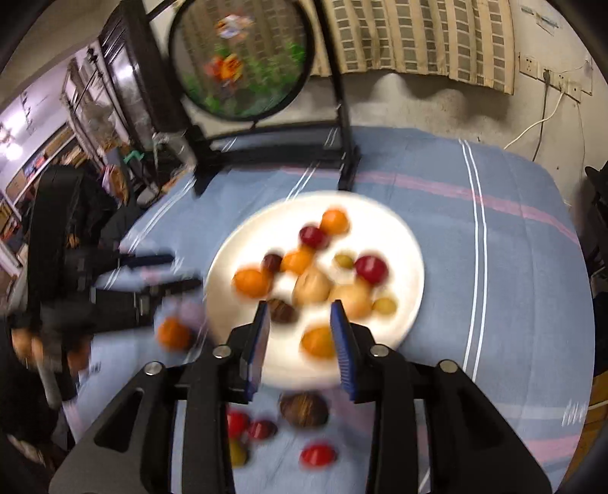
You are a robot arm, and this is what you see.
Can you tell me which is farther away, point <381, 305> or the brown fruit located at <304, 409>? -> Point <381, 305> sits farther back.
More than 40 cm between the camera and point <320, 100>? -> Yes.
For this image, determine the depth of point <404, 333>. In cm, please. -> 18.4 cm from the camera.
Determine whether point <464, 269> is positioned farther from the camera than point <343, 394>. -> Yes.
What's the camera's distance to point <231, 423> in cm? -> Somewhere near 17.1 cm.
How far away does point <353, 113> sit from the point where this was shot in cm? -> Its depth is about 90.5 cm.
